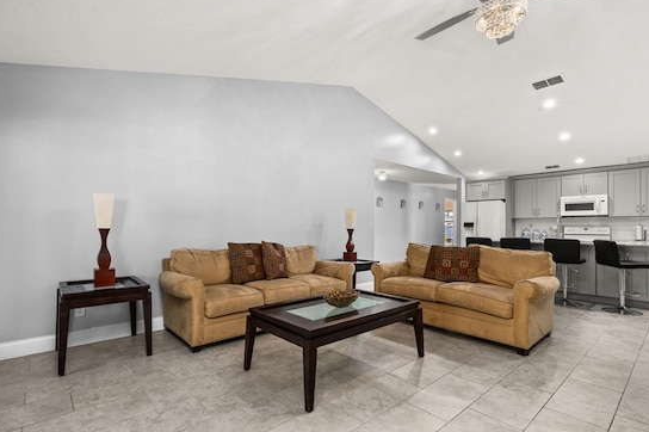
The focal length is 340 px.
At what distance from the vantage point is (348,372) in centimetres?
248

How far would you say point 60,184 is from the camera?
119 inches

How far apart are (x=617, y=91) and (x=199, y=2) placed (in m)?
4.76

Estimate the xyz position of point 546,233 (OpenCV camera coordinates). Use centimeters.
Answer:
(479, 38, 748)

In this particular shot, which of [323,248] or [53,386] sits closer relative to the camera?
[53,386]

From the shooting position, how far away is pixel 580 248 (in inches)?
191

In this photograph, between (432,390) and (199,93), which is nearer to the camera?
(432,390)

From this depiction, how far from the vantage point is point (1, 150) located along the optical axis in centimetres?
280

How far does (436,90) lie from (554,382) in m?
3.86

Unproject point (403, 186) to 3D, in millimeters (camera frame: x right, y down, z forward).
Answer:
(1994, -724, 8733)

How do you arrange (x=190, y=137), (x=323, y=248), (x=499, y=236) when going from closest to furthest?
1. (x=190, y=137)
2. (x=323, y=248)
3. (x=499, y=236)

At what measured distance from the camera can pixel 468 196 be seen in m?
8.45

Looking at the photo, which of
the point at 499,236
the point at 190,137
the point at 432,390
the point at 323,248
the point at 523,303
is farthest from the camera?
the point at 499,236

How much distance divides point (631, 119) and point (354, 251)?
4.17 metres

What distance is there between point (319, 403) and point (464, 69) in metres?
4.14

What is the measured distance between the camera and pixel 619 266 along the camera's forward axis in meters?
4.32

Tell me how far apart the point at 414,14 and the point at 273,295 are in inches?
116

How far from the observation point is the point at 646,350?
303 cm

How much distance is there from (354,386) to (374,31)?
3255 millimetres

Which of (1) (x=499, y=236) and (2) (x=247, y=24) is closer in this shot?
(2) (x=247, y=24)

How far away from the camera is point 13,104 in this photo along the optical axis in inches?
113

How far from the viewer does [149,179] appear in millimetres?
3496

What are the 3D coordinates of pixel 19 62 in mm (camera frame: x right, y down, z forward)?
(-2558, -1282, 2885)
